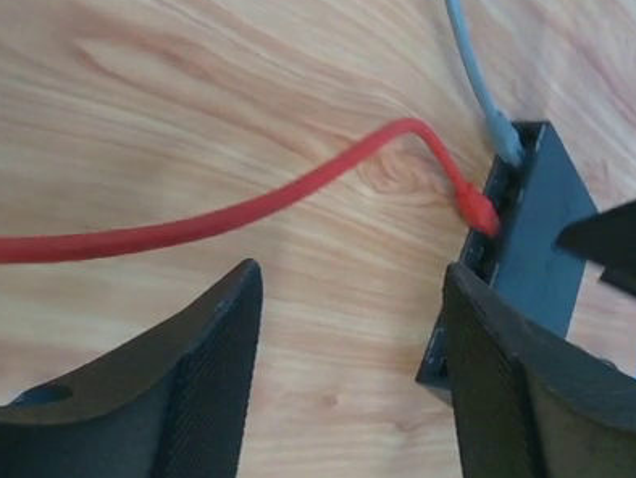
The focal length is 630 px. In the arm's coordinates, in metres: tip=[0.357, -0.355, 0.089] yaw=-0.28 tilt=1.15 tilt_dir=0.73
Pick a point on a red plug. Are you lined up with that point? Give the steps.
Red plug: at (478, 212)
Going straight down, the gripper lands at: (163, 267)
Error right in the picture ~ 0.164 m
Error up in the picture ~ 0.018 m
Picture right, in the arm's axes = (cos(yaw), sin(yaw)) = (cos(-0.28), sin(-0.28)) = (0.961, -0.276)
Picture up, in the arm's axes = (-sin(yaw), cos(yaw)) = (0.276, 0.961)
Move = error right * picture right + error up * picture up = 0.164 * (0.961, -0.276) + 0.018 * (0.276, 0.961) = (0.163, -0.028) m
Target = tip + move = (0.357, -0.355) + (0.163, -0.028) = (0.520, -0.383) m
Distance to move = sqrt(0.163**2 + (-0.028)**2) = 0.165 m
Lined up (within 0.02 m)? 0.165 >= 0.02, so no
